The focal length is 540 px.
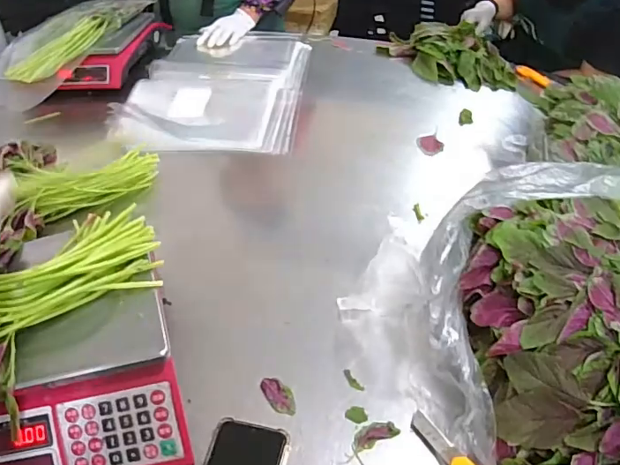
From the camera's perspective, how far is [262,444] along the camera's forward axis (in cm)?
53.9

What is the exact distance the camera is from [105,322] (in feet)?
1.730

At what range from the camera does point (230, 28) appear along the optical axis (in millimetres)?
1344

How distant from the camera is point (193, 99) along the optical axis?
1.070 metres

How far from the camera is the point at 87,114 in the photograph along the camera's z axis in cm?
116.5

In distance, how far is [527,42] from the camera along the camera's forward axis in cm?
138.7

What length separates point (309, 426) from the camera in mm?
561

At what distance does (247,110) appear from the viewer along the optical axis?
3.450 ft

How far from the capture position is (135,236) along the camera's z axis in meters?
0.589
